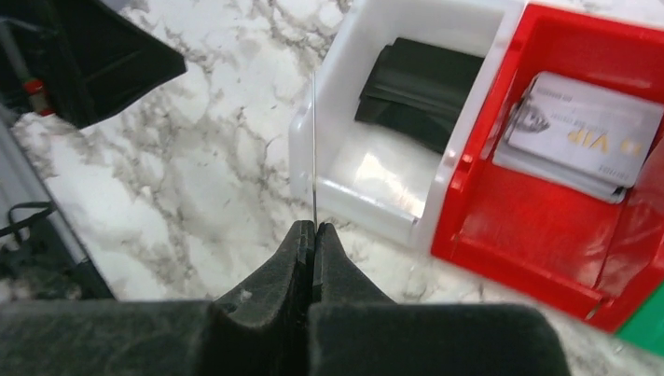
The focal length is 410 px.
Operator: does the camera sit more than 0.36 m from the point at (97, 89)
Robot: no
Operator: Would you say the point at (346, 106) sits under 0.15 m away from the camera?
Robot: no
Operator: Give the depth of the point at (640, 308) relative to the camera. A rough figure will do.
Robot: 23 cm
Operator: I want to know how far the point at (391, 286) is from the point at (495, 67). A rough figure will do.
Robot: 18 cm
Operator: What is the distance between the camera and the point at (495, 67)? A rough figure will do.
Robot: 26 cm
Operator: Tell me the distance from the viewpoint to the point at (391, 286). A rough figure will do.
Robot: 32 cm
